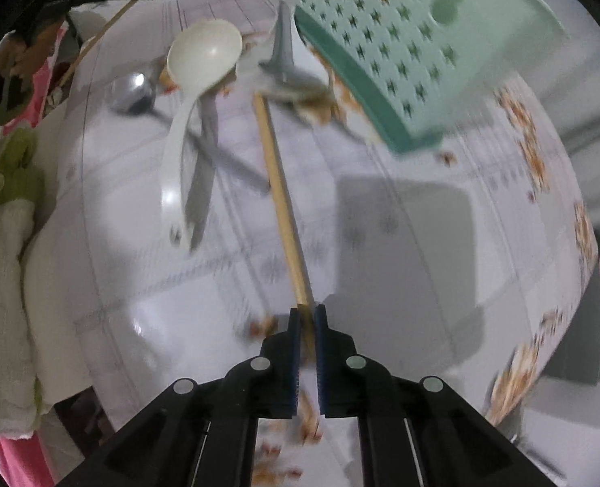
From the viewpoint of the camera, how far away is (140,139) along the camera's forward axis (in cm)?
13.3

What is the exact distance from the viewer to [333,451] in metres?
0.111

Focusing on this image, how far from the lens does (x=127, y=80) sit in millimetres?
139

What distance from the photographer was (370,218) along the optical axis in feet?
0.465

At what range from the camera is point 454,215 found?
0.152m

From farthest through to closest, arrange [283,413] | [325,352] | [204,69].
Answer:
[204,69]
[325,352]
[283,413]

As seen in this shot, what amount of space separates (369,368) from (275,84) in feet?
0.540

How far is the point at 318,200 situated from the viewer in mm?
140

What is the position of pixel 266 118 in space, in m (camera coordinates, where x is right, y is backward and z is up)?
(-0.022, -0.146, 0.081)

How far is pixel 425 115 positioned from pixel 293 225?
0.324 ft

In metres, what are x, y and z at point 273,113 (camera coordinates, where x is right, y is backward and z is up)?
(-0.018, -0.147, 0.085)

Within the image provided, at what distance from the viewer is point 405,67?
0.346 feet

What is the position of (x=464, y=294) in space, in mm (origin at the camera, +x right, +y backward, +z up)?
(112, -141, -34)

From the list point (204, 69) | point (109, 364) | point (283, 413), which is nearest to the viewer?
point (283, 413)

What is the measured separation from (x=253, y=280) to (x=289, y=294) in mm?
20

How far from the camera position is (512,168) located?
176 millimetres

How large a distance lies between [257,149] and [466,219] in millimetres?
153

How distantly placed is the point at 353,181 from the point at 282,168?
0.141ft

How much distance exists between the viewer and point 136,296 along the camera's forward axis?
11.7 cm

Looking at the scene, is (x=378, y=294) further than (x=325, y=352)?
Yes

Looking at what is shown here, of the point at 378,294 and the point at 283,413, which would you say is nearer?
the point at 283,413

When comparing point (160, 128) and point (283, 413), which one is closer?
point (283, 413)

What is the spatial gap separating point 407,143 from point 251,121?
10.1cm
